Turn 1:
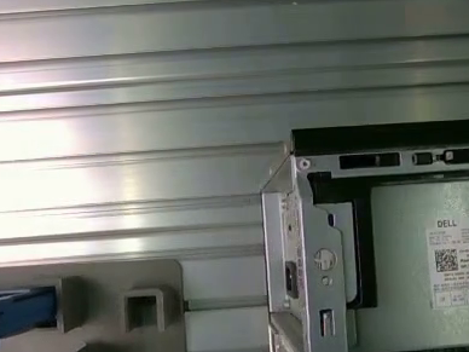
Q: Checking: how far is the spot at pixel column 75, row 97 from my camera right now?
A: About 15.3 inches
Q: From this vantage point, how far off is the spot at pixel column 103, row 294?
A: About 14.2 inches
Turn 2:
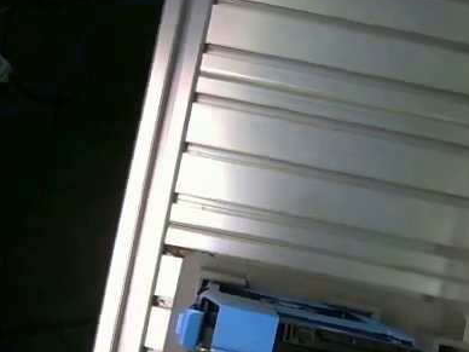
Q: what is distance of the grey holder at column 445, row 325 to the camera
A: About 13.8 inches
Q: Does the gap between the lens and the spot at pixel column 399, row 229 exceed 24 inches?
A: No
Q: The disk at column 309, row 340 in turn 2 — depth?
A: About 8.0 inches
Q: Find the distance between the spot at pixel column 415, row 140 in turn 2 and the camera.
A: About 14.8 inches
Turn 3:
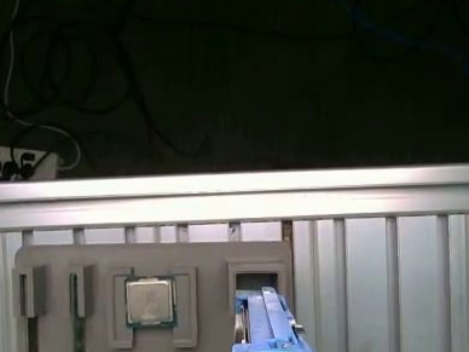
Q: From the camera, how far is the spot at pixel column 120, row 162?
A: About 47.5 inches
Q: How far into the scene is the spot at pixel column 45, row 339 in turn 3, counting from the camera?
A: About 13.7 inches
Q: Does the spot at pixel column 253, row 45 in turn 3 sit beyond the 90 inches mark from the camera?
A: No
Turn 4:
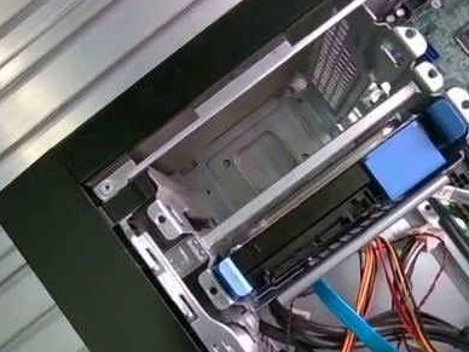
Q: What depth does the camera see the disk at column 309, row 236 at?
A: About 7.7 inches
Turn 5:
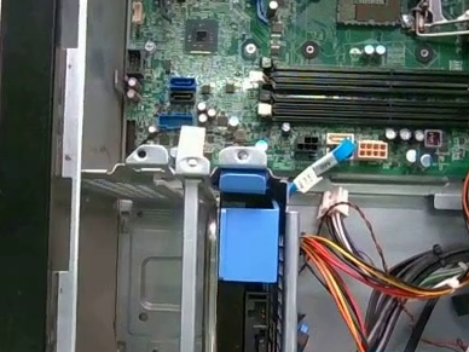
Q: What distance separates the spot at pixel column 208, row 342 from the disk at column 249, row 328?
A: About 0.7 inches
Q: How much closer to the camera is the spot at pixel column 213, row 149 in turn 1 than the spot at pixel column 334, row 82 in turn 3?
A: 33.5 inches
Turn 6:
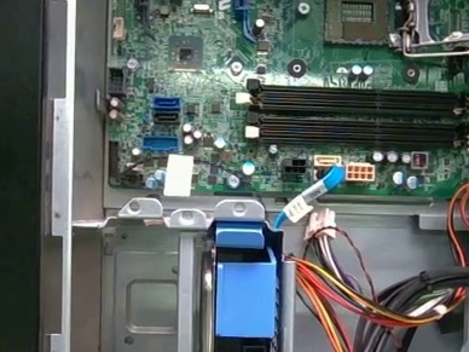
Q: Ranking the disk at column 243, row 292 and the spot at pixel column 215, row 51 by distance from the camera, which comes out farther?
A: The spot at pixel column 215, row 51
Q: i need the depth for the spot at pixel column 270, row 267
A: About 6.6 inches
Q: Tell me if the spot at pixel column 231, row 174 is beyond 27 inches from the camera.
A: No
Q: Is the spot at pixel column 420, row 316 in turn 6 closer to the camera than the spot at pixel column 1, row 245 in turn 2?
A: Yes
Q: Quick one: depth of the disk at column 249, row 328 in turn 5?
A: About 6.7 inches
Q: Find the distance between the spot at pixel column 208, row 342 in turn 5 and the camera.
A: About 6.8 inches
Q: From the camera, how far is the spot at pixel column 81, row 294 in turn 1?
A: About 14.0 inches
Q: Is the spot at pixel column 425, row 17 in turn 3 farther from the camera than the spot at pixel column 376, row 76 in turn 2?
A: Yes
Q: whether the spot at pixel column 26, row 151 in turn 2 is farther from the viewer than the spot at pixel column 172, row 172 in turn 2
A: Yes
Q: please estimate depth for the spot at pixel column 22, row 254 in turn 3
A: About 13.9 inches
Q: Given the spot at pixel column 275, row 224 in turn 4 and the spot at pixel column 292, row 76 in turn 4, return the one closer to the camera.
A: The spot at pixel column 275, row 224 in turn 4
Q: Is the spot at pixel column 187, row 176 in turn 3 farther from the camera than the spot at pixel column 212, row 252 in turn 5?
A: Yes
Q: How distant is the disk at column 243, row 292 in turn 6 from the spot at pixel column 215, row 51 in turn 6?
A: About 7.6 inches
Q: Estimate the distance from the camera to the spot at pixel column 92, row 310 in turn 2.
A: About 45.8 inches
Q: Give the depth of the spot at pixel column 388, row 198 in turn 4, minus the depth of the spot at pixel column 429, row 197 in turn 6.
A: -5.0 inches
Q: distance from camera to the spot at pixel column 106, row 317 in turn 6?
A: About 12.2 inches
